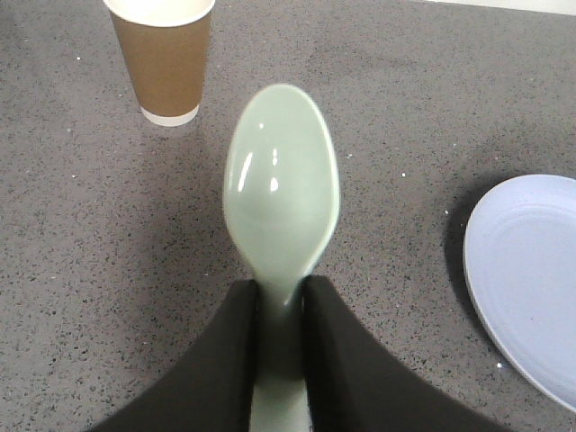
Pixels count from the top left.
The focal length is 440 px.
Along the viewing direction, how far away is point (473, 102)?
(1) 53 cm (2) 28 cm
(1)
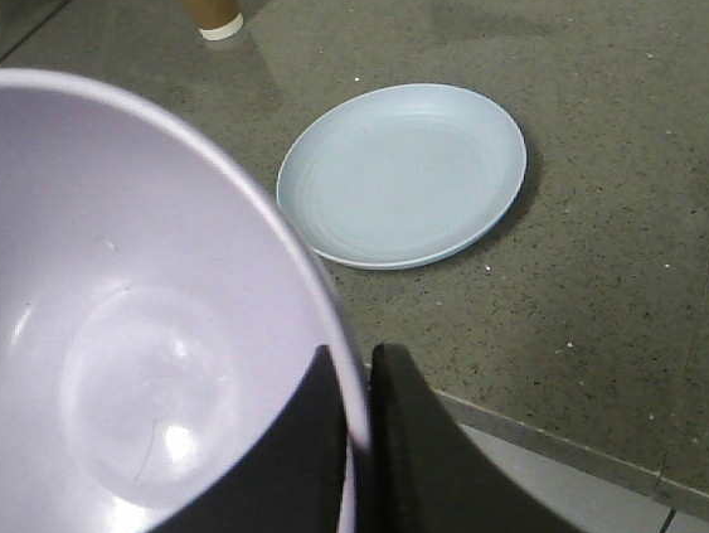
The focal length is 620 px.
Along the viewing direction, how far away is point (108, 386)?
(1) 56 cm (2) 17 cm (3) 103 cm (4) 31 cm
(2)
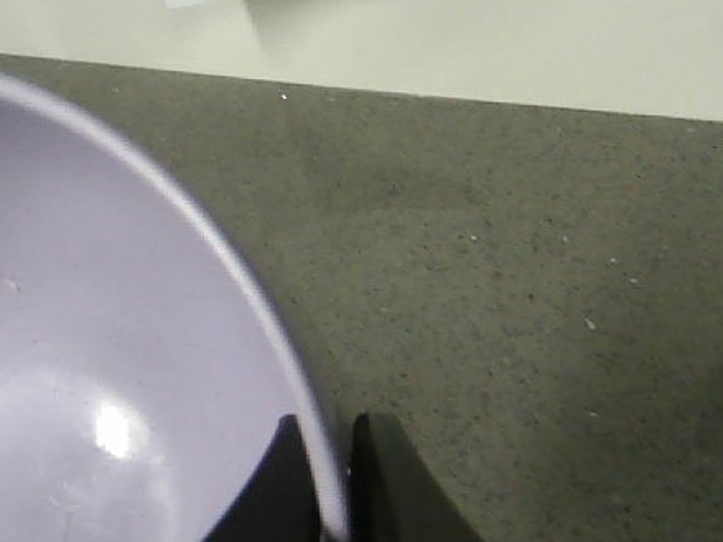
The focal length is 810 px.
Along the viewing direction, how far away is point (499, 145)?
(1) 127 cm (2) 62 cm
(2)
